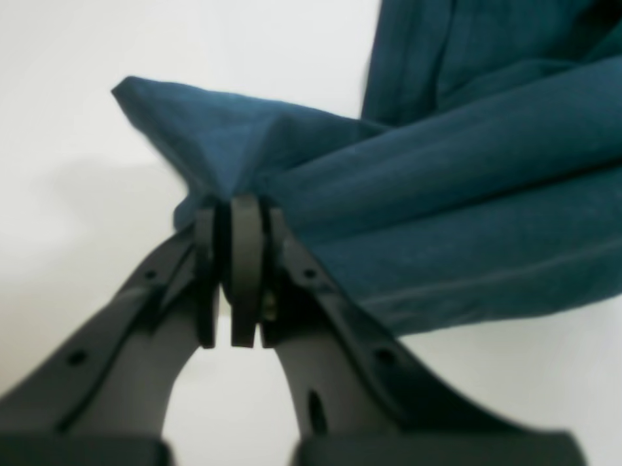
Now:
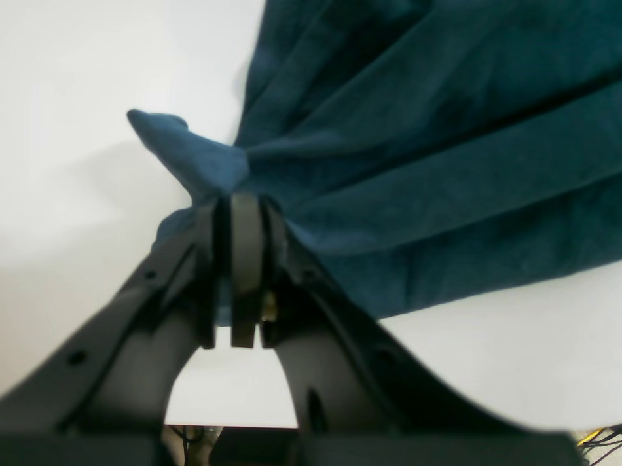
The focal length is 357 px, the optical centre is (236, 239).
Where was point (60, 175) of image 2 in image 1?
[81, 262]
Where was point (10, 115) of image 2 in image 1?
[38, 208]
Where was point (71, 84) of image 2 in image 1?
[95, 187]
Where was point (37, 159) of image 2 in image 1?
[61, 247]
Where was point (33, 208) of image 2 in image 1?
[55, 289]
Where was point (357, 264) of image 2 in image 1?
hidden
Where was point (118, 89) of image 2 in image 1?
[135, 196]
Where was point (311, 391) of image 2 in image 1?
on the gripper
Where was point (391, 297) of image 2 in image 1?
hidden
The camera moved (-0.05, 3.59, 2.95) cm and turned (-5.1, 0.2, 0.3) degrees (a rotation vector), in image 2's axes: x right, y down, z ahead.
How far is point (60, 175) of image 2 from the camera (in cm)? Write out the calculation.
In image 1: (81, 262)
Lens distortion: small
Without the rotation = (81, 262) rotated by (5.1, -0.2, -0.3) degrees = (80, 231)
Disparity in y = 231 - 175 = 56 px
Pixels from centre = 231 - 239 = -8 px
Depth = (focal length * move down - pixels from centre * move ahead) / disparity = (357 * 3.59 - (-8) * 2.95) / 56 = (1281.63 - (-23.6)) / 56 = 1305.23 / 56 = 23.3 cm
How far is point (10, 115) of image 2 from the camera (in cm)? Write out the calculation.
In image 1: (38, 208)
Lens distortion: small
Without the rotation = (38, 208) rotated by (5.1, -0.2, -0.3) degrees = (34, 177)
Disparity in y = 177 - 115 = 62 px
Pixels from centre = 177 - 239 = -62 px
Depth = (focal length * move down - pixels from centre * move ahead) / disparity = (357 * 3.59 - (-62) * 2.95) / 62 = (1281.63 - (-182.9)) / 62 = 1464.53 / 62 = 23.6 cm
